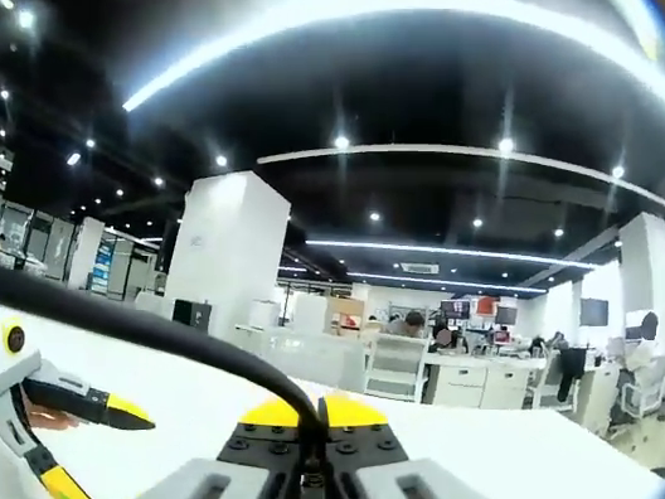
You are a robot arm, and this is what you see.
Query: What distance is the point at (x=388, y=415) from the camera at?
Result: 56.1 cm.
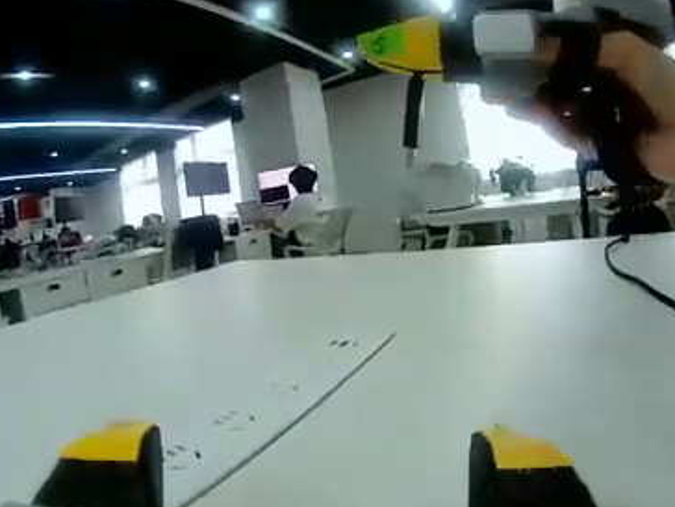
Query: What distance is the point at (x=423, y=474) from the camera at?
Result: 14.7 cm.
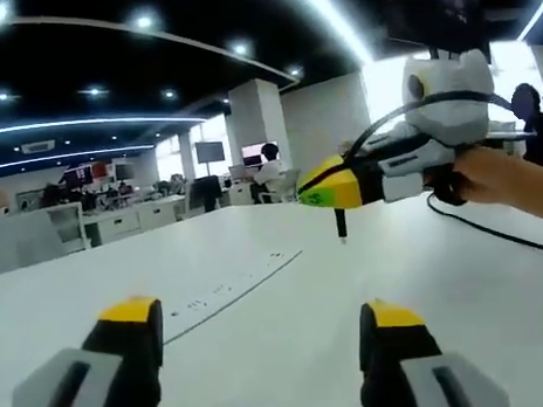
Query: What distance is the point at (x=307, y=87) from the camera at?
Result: 507.1 cm.
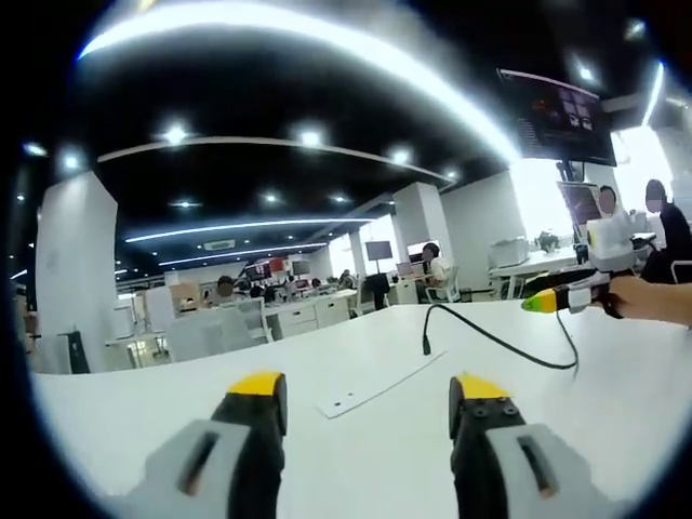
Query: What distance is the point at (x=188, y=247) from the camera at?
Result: 449.1 cm.
